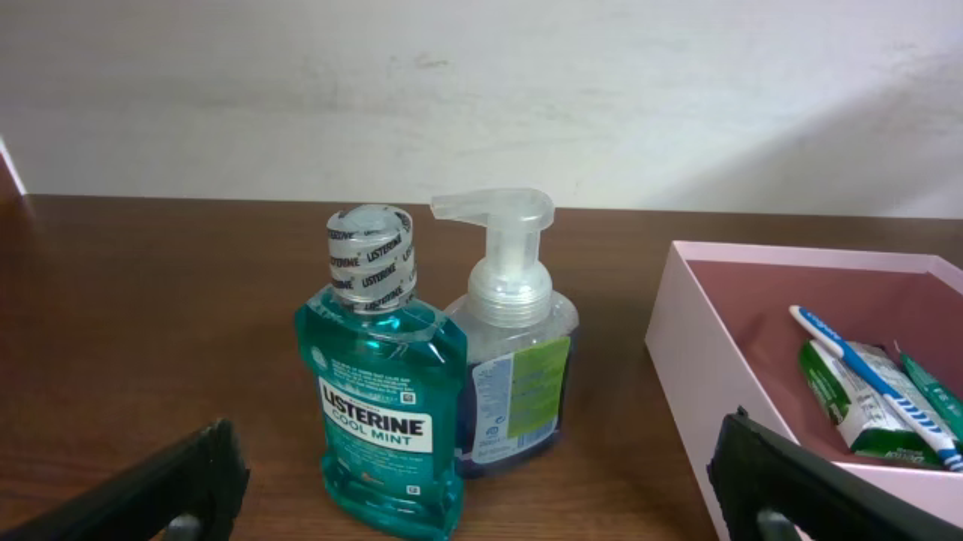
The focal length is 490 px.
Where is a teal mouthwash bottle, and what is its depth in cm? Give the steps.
Pixel: (384, 409)
Edge pixels: (313, 372), (465, 372)
Size in the image = 465 - 313 = 152 px
True size: about 6.6 cm
Distance = focal length * true size / size in the image = 490 * 6.6 / 152 = 21.3 cm
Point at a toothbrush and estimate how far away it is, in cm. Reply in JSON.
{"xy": [858, 370], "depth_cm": 32.5}
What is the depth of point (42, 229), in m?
0.533
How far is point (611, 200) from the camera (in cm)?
62.7
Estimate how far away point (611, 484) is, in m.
0.285
